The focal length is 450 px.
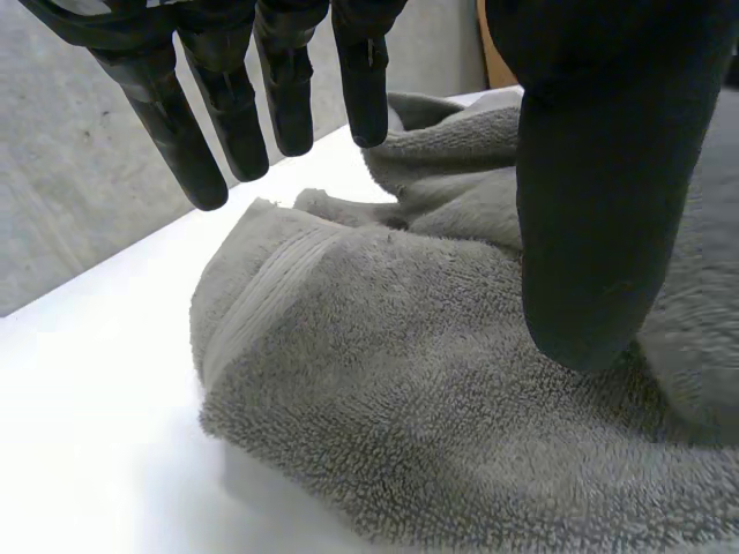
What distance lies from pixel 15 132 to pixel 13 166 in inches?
1.60

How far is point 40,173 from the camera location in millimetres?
551

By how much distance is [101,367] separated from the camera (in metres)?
0.384

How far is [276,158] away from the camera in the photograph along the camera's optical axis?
814 millimetres

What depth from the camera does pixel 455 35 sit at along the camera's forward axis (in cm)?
124.0

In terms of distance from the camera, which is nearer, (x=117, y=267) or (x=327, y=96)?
(x=117, y=267)

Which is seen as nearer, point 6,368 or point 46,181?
point 6,368

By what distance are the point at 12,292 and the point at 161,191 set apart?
9.00 inches

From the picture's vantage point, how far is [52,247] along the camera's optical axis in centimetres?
56.8

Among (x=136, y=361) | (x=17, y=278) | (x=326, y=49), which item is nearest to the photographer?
(x=136, y=361)

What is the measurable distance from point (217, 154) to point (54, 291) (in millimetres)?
311

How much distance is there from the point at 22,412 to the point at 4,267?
10.65 inches

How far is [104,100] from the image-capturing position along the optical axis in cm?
59.5

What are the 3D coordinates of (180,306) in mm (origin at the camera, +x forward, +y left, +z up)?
(448, 188, -25)

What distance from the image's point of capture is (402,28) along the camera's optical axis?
1050 millimetres

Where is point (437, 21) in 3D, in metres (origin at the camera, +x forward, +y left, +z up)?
(1.162, -0.171, 0.671)

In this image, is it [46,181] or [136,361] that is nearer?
[136,361]

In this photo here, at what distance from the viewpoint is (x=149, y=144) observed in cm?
64.6

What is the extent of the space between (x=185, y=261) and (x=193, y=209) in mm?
188

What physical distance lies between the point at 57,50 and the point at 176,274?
1.050 feet

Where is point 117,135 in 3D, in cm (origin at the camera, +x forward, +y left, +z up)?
(61.2, 34.5, 19.8)

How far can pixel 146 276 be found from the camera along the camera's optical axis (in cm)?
53.1

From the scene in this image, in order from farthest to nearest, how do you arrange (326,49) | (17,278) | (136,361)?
(326,49)
(17,278)
(136,361)
